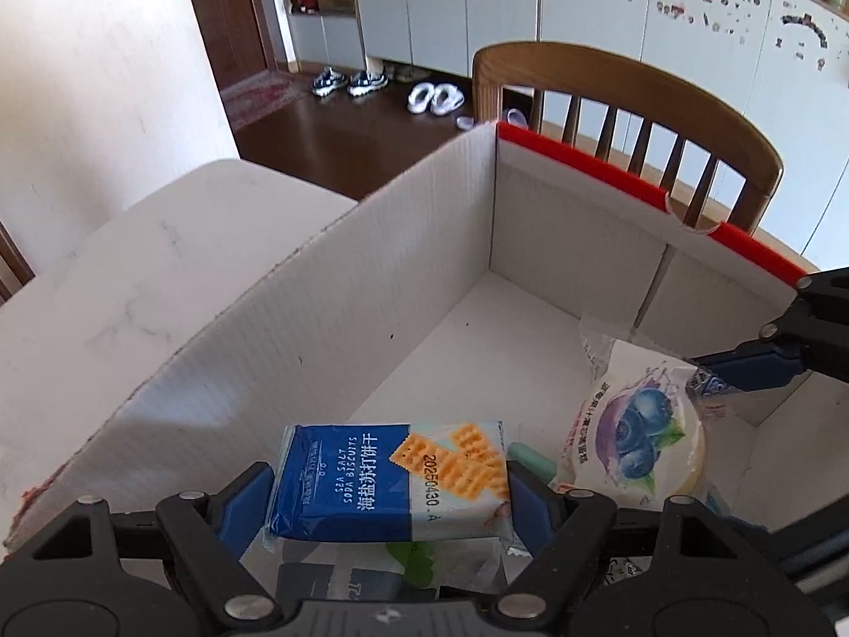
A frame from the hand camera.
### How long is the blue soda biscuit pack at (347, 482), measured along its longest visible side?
7.1 cm.

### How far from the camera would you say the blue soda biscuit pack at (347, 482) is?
13.5 cm.

